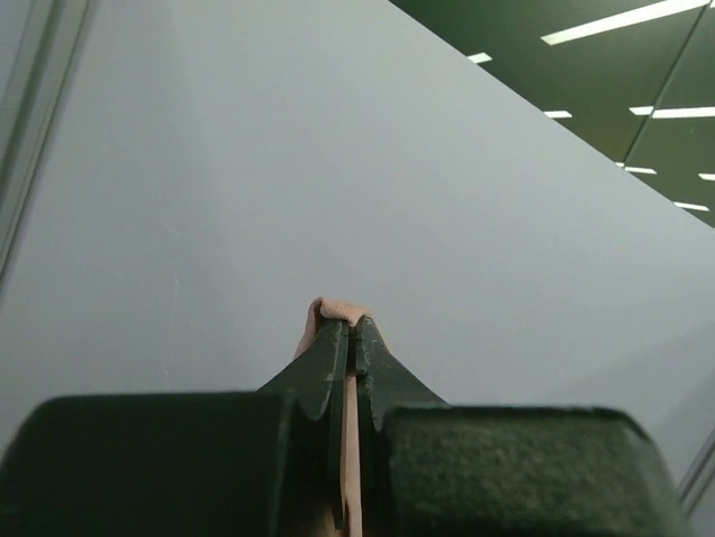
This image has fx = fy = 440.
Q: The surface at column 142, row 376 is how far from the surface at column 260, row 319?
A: 5.5 inches.
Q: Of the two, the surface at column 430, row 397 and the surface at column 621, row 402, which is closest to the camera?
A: The surface at column 430, row 397.
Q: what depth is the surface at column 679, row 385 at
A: 30.8 inches.
